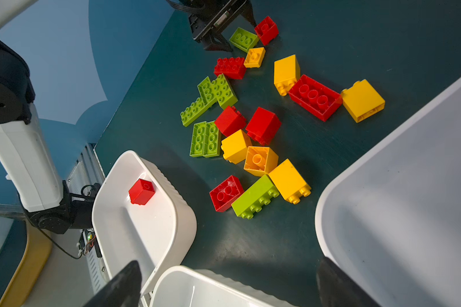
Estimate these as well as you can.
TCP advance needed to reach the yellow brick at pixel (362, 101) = 17.3 centimeters
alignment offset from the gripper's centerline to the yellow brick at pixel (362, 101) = right 16.8 centimeters; up 4.0 centimeters
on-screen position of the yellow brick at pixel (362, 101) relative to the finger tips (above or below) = above
